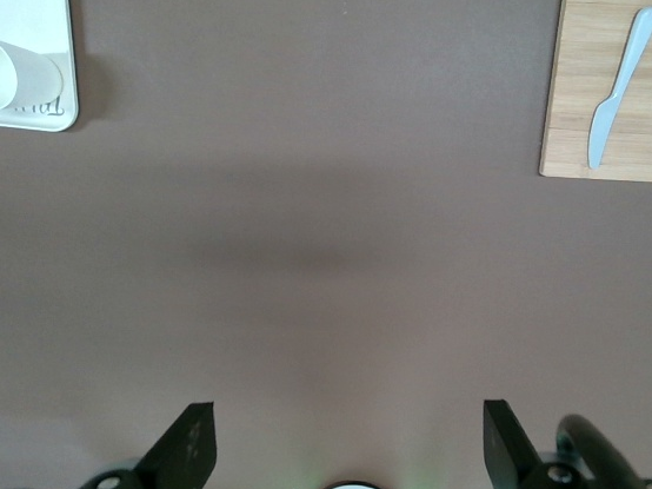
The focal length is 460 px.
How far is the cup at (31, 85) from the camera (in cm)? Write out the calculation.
Actual span: about 6.1 cm
Opposite edges: (31, 51), (31, 105)
Apparent span = 105 - 51 = 54 px
Depth = focal length * actual span / apparent span = 460 * 6.1 / 54 = 52.0 cm
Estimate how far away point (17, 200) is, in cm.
60.0
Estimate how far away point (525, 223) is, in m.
0.57
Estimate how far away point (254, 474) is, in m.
0.71
